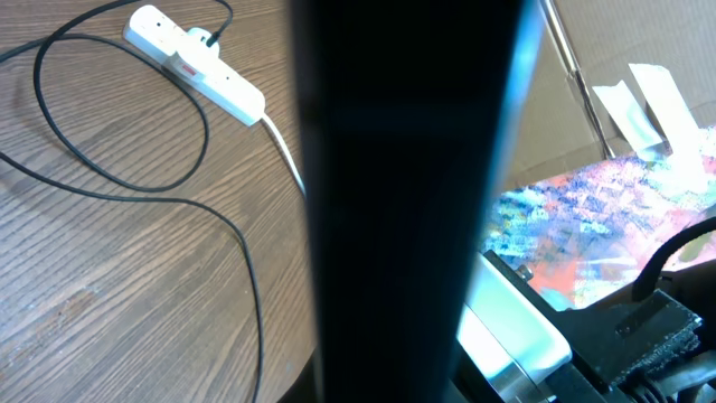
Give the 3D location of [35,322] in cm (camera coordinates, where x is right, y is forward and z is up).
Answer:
(-28.1, 31.3, -10.5)

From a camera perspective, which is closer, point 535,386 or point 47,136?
point 535,386

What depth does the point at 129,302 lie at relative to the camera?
1.223 ft

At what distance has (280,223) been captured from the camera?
57.1cm

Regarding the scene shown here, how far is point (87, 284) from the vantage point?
0.350m

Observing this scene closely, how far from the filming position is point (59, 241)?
0.344m

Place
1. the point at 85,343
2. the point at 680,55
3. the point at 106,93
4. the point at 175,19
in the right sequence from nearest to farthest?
1. the point at 85,343
2. the point at 106,93
3. the point at 175,19
4. the point at 680,55

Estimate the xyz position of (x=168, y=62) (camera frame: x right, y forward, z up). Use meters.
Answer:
(-0.254, 0.481, 0.186)

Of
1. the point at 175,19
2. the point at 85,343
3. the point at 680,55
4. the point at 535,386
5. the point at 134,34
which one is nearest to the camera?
the point at 535,386

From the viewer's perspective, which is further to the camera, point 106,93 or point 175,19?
point 175,19

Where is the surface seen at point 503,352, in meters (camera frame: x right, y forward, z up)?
(0.040, 0.099, -0.041)

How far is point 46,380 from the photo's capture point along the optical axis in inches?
12.09

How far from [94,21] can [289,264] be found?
400 millimetres

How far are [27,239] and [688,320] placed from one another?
0.450 meters

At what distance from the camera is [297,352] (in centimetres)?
51.9

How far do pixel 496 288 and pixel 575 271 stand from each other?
1098 mm

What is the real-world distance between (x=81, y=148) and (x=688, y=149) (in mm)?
1090

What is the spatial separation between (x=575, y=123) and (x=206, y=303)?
0.835 metres

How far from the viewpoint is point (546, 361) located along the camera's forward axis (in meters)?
0.094

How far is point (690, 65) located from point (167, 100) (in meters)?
0.935

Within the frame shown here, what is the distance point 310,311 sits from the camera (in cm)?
56.1

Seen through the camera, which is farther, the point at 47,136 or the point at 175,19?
the point at 175,19

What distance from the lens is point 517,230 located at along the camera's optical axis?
3.371 feet
